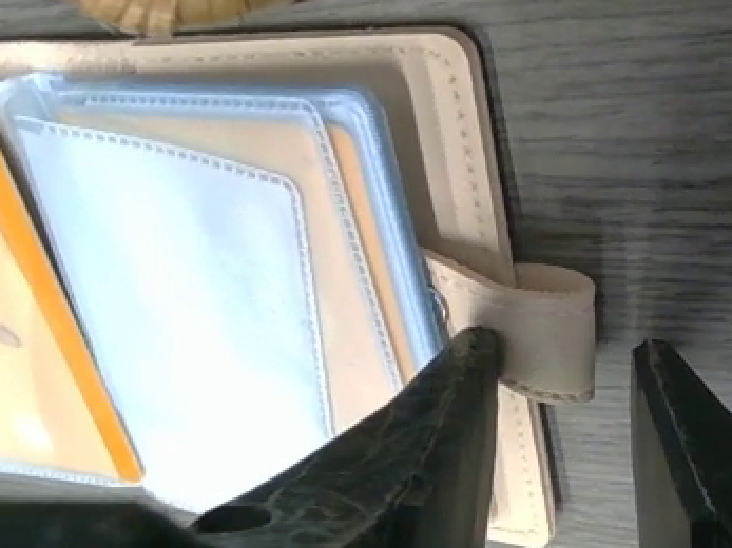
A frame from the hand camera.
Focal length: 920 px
Given pixel 344,357 and pixel 330,98, the farther one from the lens is pixel 344,357.
From the lens, pixel 70,237 is about 18 cm away.
Taking depth into account, pixel 70,237 and pixel 325,462 are 10 cm apart.
Between pixel 498,336 and pixel 325,462, the one closer to the camera is pixel 325,462.
From the look of it, pixel 273,127 is 15 cm from the camera.
